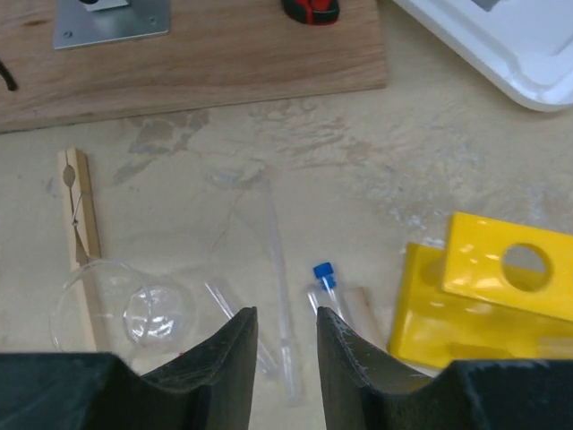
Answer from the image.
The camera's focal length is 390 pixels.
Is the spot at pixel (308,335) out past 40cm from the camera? no
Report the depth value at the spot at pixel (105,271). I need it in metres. about 0.285m
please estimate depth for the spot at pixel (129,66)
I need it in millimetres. about 317mm
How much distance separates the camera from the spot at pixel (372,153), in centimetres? about 29.0cm
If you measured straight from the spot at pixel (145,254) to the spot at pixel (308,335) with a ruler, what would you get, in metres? about 0.132m
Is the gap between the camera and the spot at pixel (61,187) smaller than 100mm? no
